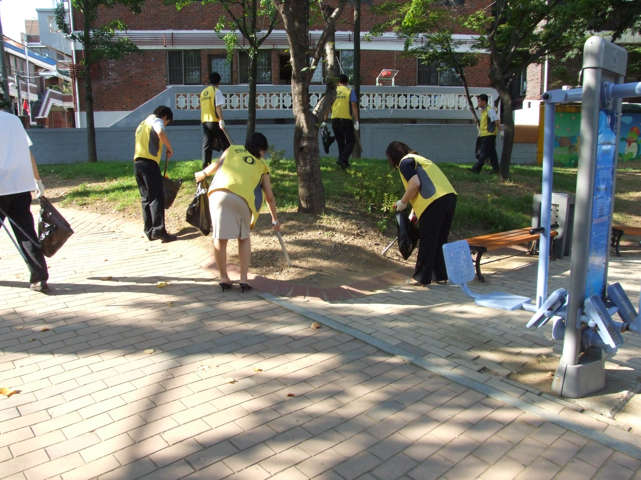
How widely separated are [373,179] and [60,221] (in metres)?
4.40

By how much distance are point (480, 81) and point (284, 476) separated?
22.2m

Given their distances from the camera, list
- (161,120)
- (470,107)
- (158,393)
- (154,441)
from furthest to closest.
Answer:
(470,107) > (161,120) > (158,393) > (154,441)

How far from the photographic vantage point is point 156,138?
24.3 ft

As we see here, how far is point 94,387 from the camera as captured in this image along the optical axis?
12.5 ft

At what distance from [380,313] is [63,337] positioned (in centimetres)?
293

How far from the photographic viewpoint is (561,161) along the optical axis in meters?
18.5

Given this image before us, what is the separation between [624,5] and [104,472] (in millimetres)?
15291

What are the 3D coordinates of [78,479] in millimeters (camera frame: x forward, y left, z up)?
(2816, 1261, -1252)

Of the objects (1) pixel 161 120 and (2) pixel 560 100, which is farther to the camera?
(1) pixel 161 120

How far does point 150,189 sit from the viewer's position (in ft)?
24.7

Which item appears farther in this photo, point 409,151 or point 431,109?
point 431,109

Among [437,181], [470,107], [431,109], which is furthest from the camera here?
[431,109]

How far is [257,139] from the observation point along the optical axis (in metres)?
5.71

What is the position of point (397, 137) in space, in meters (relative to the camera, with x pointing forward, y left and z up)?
(15.95, -2.26, 3.02)

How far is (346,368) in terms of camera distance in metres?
4.23

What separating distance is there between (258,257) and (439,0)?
9.26 meters

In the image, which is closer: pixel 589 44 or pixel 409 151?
pixel 589 44

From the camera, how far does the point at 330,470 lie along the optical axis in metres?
2.97

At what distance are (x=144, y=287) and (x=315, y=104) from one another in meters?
12.4

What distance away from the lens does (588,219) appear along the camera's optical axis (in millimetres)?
3652

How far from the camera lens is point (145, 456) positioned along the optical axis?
3.04 metres

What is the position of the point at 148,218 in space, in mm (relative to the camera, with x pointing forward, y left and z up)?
(7809, 2480, 304)
